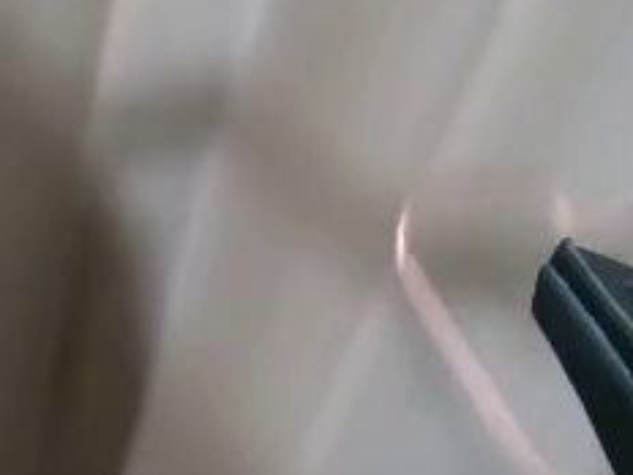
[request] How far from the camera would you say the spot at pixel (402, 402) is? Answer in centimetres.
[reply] 57.0 cm
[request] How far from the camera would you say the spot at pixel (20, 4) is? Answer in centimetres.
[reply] 46.7 cm
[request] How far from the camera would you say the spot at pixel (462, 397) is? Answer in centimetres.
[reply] 55.8 cm
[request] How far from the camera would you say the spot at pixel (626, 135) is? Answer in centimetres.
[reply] 46.7 cm
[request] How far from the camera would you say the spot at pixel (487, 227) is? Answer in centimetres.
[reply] 50.1 cm
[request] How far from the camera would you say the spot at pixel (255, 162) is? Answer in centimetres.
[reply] 50.0 cm
